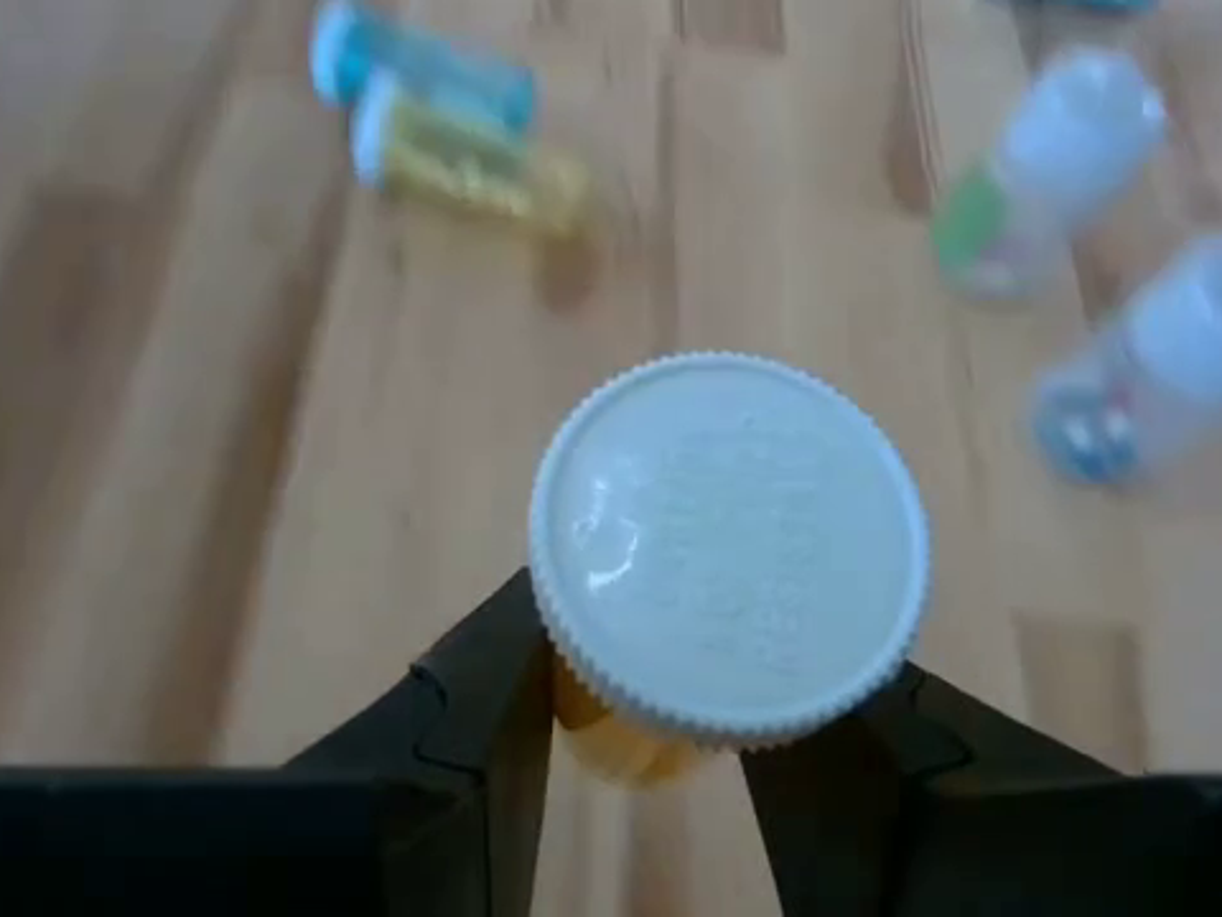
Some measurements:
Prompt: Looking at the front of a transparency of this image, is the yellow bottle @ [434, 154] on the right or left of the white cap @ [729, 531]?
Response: left

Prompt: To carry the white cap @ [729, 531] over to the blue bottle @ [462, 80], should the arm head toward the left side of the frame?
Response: yes

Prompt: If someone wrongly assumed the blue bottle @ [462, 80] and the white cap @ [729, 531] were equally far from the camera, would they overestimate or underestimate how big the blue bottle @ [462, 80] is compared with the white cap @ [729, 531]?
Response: underestimate

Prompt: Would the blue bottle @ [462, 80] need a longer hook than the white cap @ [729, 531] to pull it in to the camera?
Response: yes

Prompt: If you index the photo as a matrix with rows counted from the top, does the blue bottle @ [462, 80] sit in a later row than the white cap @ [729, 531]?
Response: no

